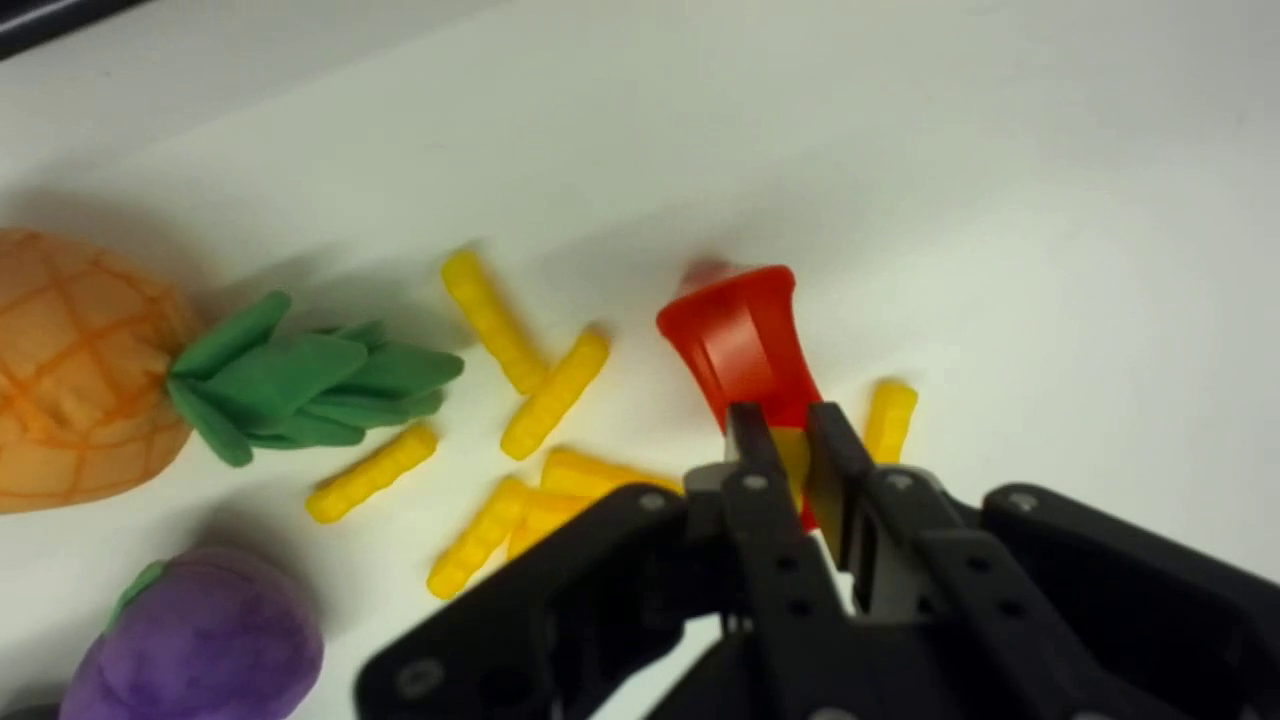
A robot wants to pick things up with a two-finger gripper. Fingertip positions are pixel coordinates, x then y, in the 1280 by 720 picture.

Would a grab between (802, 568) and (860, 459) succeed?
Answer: No

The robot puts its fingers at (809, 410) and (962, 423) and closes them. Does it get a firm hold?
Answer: Yes

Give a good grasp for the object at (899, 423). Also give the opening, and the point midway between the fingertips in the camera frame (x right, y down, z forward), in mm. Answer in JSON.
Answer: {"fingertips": [[842, 402], [930, 423]], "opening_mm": 34, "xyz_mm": [89, 19, 270]}

